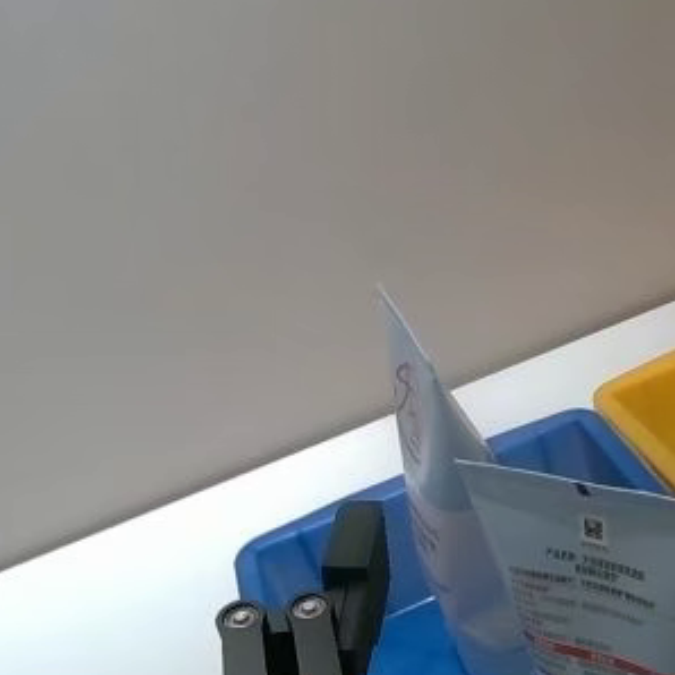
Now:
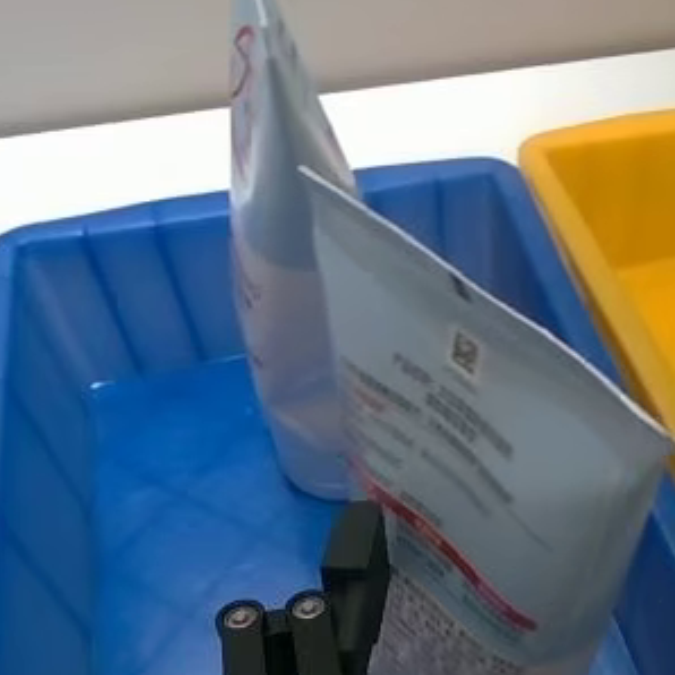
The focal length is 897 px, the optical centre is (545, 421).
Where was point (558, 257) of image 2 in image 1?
[642, 463]
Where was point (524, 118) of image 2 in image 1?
[593, 374]
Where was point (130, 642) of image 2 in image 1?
out of view
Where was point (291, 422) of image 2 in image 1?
[475, 630]
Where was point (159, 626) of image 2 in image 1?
out of view
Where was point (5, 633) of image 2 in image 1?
out of view
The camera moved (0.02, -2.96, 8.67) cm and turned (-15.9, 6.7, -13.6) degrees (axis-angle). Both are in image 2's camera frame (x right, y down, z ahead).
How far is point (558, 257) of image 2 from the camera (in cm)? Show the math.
Match in image 1: (642, 463)
Lens distortion: small
With the camera's turn undone = (642, 463) rotated by (15.9, -6.7, 13.6) degrees = (555, 223)
Disparity in y = 223 − 257 = -34 px
Pixels from centre = 223 − 421 = -198 px
Depth = (focal length × move down − pixels from centre × move ahead) ÷ disparity = (897 × (-2.96) − (-198) × 8.67) ÷ (-34) = (-2655.12 − (-1716.66)) ÷ (-34) = -938.46 ÷ (-34) = 27.6 cm
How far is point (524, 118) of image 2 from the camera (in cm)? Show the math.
Match in image 1: (593, 374)
Lens distortion: small
With the camera's turn undone = (593, 374) rotated by (15.9, -6.7, 13.6) degrees = (529, 117)
Disparity in x = 529 − 524 = 5 px, too small to triangulate
Depth by eye ≈ 43.6 cm
